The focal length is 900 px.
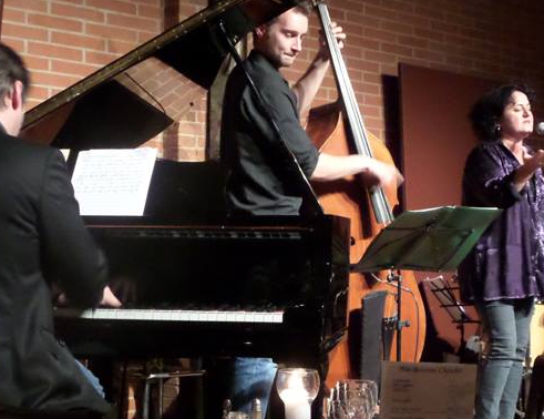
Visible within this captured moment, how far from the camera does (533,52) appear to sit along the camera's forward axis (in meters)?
6.97

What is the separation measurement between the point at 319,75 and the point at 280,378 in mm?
2522

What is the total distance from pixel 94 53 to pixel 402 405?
3500mm

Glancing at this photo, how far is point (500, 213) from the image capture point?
3495 millimetres

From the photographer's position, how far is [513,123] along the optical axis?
4.01 m

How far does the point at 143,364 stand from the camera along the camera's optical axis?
4148 millimetres

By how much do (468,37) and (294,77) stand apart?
71.2 inches

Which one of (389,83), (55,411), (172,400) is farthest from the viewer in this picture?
(389,83)

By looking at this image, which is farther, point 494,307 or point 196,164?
point 494,307

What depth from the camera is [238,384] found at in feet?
10.2

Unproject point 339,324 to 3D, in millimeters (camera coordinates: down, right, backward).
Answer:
(365, 215, -2847)

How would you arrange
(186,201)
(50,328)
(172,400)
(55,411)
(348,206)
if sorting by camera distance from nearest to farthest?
1. (55,411)
2. (50,328)
3. (186,201)
4. (348,206)
5. (172,400)

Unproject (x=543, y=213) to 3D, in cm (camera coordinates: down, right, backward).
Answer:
(2, 121, -399)

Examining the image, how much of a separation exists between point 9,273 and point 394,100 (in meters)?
4.23

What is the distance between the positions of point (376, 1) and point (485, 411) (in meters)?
3.01

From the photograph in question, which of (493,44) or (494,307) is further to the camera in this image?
(493,44)

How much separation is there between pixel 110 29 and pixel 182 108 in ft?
4.32

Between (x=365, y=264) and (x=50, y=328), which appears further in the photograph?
(x=365, y=264)

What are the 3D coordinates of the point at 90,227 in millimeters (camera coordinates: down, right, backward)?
(60, -594, -2936)

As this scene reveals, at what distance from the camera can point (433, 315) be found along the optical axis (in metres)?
5.82

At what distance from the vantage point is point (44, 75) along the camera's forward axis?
441 centimetres

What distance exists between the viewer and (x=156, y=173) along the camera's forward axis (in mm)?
3254

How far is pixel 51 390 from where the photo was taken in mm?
2098
